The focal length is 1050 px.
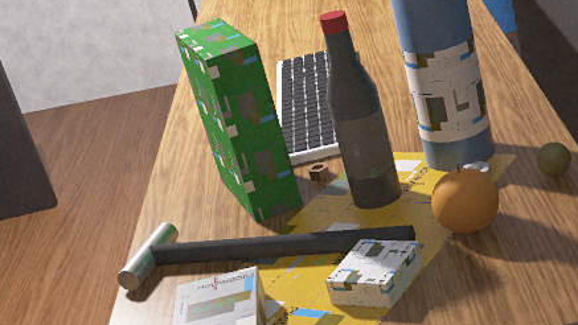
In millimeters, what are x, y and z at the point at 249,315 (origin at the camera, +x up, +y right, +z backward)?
(-148, -38, -1020)

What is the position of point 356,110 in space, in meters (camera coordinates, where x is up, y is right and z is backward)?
(0.059, 0.076, -1.188)

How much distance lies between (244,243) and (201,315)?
0.527 feet

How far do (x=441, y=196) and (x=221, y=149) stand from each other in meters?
0.342

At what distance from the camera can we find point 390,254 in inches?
42.02

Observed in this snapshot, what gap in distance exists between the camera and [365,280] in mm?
1032

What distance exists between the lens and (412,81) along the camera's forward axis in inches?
49.35

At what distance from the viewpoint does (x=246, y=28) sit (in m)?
2.115

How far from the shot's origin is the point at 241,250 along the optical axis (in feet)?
3.901

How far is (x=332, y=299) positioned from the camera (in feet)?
3.477

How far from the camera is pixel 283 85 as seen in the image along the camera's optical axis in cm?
168.5

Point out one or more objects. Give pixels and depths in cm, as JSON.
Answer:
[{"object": "bottle", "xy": [357, 119], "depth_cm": 119.2}, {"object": "ball", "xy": [553, 159], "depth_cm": 116.9}]

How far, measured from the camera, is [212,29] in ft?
4.329
